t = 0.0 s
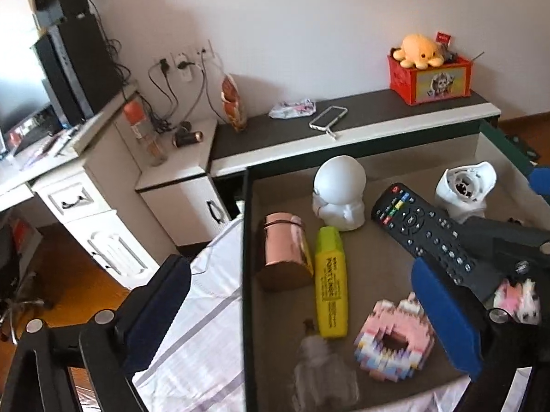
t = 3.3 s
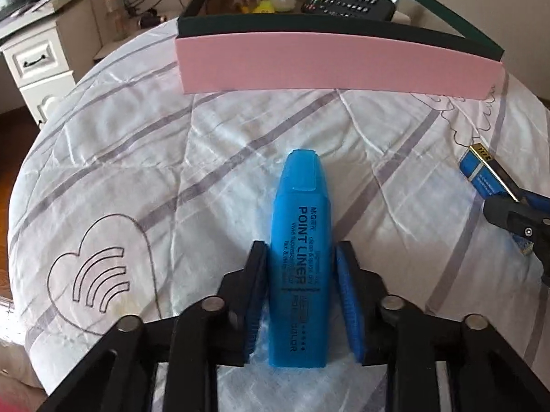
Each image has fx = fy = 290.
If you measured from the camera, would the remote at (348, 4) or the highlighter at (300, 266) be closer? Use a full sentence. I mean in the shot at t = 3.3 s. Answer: Of the remote at (348, 4) and the highlighter at (300, 266), the one in front from the camera's view is the highlighter.
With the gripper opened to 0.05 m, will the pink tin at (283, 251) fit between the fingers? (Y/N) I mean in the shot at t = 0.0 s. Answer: Y
